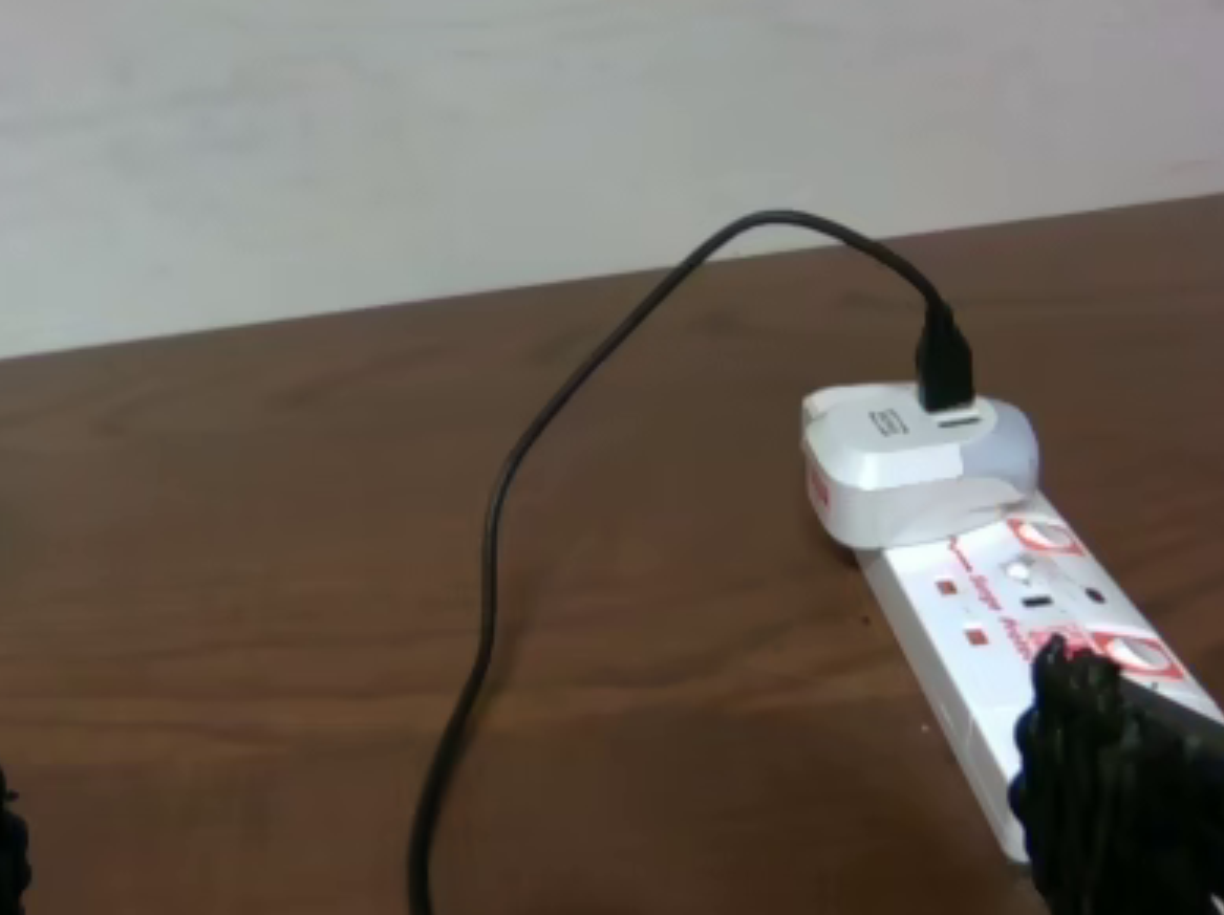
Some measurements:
distance from camera to the white plug at (914,473): 32.1cm
the white plug at (914,473)_width: 4.5cm
the white plug at (914,473) size along longest axis: 7.0cm
